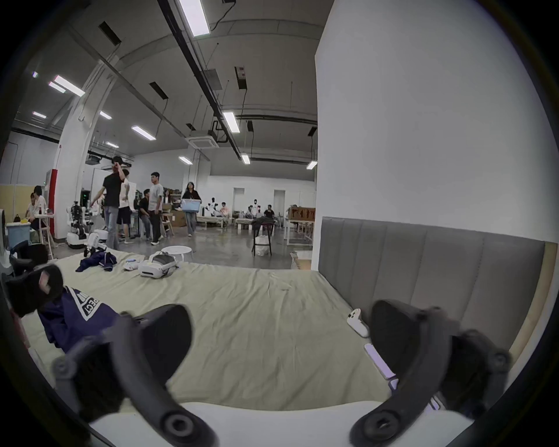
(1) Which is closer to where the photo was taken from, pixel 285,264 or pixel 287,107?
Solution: That's pixel 285,264.
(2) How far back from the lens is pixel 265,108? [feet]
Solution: Maybe 16.7 feet.
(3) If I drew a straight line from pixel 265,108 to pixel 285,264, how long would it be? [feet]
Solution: 17.8 feet
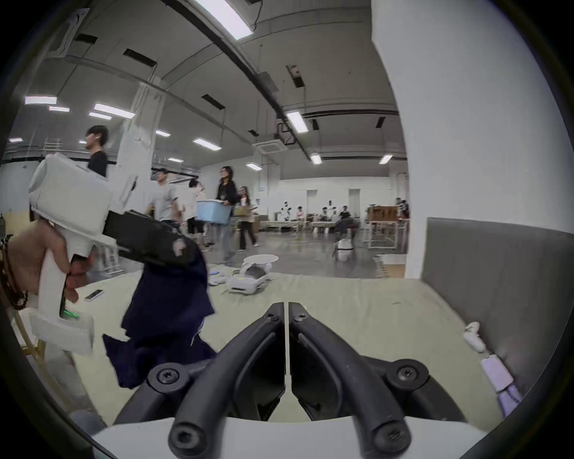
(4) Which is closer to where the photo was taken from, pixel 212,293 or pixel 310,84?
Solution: That's pixel 212,293.
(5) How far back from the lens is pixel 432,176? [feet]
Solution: Maybe 2.6 feet.
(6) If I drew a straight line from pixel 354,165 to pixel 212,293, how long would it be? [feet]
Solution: 25.9 feet
